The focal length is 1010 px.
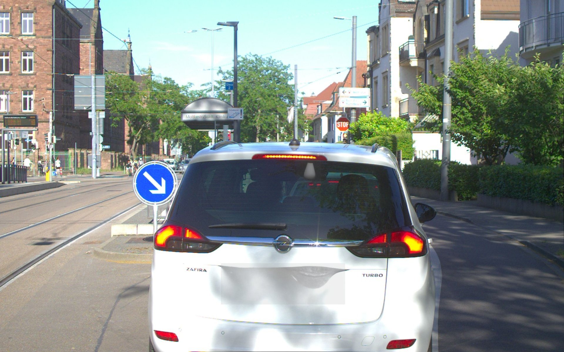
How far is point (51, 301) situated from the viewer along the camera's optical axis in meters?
10.8

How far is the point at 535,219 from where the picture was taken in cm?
2455

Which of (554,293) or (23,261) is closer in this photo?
(554,293)

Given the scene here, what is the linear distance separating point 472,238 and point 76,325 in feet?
40.2

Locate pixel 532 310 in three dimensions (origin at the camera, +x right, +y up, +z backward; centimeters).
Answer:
(269, -146, -1072)

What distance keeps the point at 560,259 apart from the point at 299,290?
35.6 ft

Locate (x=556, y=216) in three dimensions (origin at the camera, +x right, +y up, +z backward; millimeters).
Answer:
(6759, -1078, -24630)

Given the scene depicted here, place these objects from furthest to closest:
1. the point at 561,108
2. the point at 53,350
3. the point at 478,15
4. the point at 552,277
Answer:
the point at 478,15, the point at 561,108, the point at 552,277, the point at 53,350

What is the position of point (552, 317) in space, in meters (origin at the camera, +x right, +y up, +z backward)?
(2.76, -1.47, -10.23)

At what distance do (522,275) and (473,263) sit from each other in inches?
59.0

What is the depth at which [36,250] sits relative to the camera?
54.8ft

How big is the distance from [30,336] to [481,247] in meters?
11.1

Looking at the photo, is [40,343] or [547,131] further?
[547,131]

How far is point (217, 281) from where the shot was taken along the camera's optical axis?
5856 mm

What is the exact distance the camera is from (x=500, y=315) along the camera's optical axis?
10.2 meters

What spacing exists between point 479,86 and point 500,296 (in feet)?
63.1

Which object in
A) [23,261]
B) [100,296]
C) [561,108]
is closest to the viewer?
[100,296]

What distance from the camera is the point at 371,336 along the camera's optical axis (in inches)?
226

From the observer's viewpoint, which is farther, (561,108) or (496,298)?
(561,108)

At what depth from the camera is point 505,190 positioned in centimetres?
2892

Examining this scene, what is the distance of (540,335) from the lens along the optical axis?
9.20 meters

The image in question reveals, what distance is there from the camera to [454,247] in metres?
18.0

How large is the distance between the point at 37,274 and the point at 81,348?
17.2 ft
